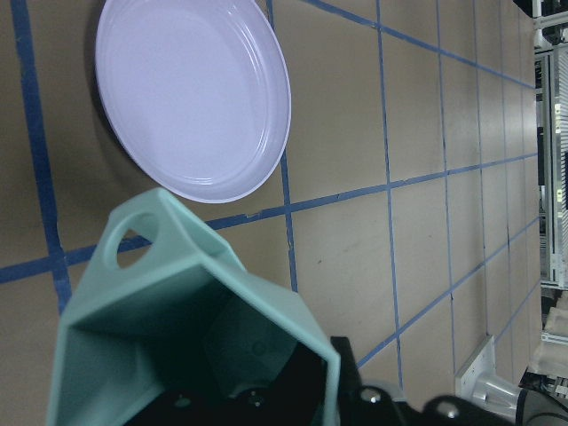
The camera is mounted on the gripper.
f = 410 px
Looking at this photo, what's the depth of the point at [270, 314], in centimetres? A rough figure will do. 13
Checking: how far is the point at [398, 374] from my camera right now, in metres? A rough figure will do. 0.68
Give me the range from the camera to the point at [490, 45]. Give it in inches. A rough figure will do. 41
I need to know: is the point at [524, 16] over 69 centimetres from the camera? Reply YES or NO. YES.
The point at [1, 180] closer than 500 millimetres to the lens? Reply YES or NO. YES.
